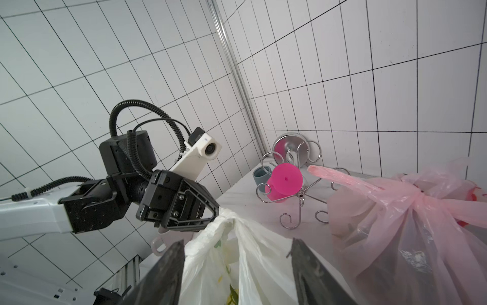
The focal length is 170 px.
Question: How wide is the pink disc at (286, 177) from the gripper's point of view?
Answer: 7.7 cm

